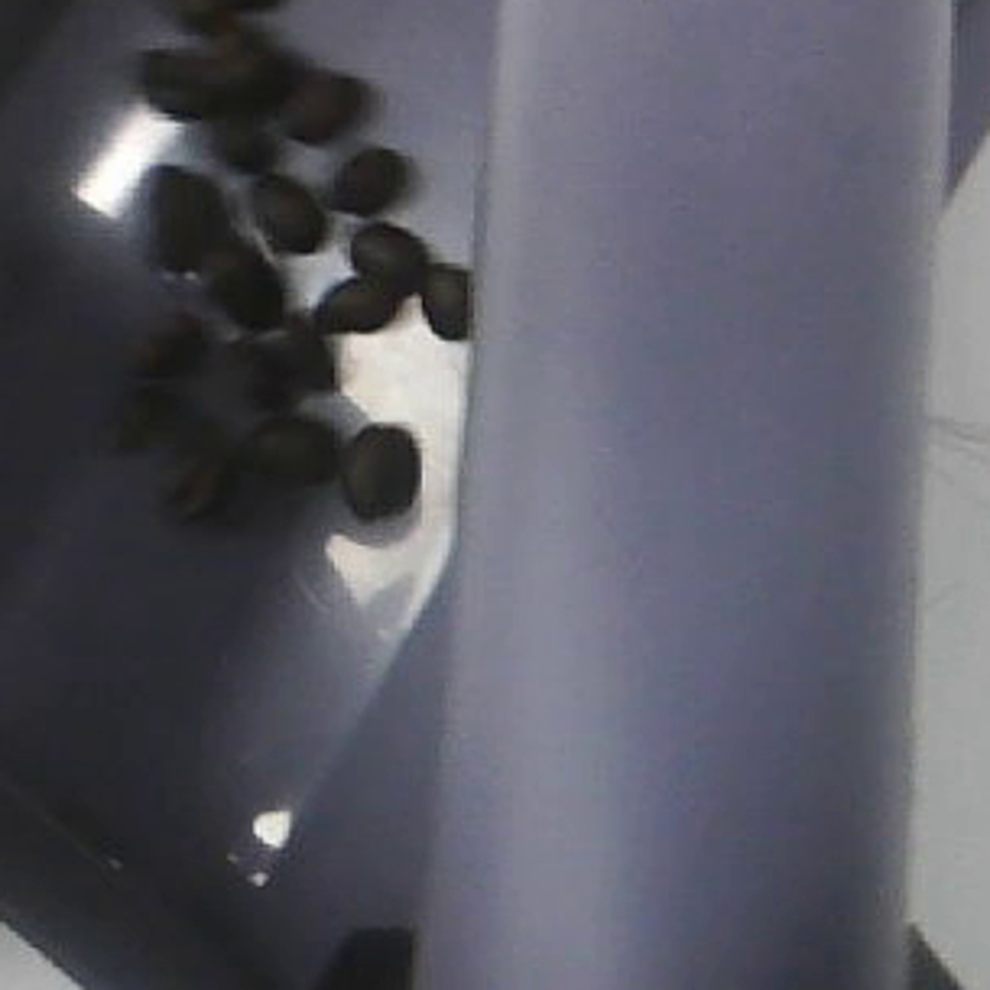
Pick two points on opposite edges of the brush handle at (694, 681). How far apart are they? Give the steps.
Physical size: about 2.7 cm
Opposite edges: (452, 670), (906, 692)
Size in pixels = sqrt((906 - 452)^2 + (692 - 670)^2) = 455 px
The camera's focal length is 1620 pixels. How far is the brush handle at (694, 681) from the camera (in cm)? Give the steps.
Depth = focal length * physical size / size in pixels = 1620 * 2.7 / 455 = 9.6 cm
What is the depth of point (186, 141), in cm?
18.5
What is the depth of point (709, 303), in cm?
9.5
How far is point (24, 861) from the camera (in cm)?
19.3
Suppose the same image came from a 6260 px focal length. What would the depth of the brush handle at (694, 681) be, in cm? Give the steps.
Depth = focal length * physical size / size in pixels = 6260 * 2.7 / 455 = 37.1 cm
